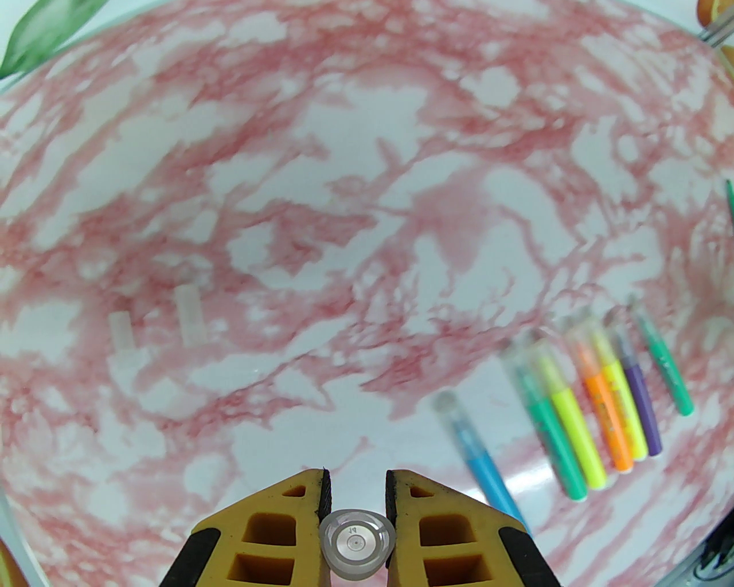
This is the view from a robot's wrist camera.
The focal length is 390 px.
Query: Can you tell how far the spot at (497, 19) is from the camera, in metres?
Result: 0.257 metres
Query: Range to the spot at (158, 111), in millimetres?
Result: 230 millimetres
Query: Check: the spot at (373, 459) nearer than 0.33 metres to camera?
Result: Yes
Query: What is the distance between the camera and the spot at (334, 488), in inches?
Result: 8.5 inches
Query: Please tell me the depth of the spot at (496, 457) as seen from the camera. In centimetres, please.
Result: 22.3 centimetres
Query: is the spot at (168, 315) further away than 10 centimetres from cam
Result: Yes
